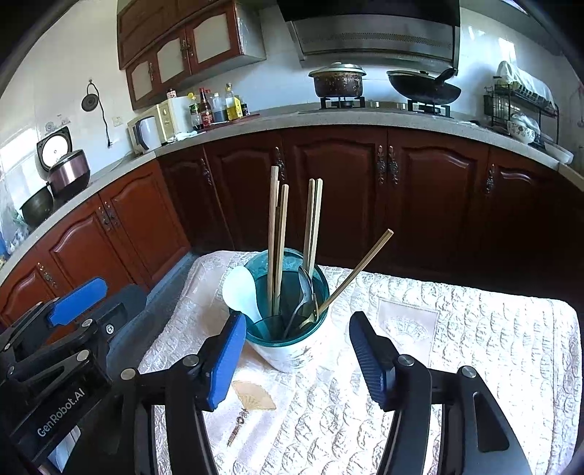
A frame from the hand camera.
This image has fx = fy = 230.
Which object lies further away from the lens, the utensil holder at x=292, y=344 or the point at x=104, y=260?
(a) the point at x=104, y=260 (b) the utensil holder at x=292, y=344
(a)

Depth estimate for the point at x=369, y=135, please.
(a) 0.208 metres (b) 0.657 metres (c) 0.305 metres (d) 0.448 metres
(b)

How far does the point at x=311, y=438 lie from the point of view of this shot?
(a) 0.045 metres (b) 0.217 metres (c) 0.099 metres
(b)

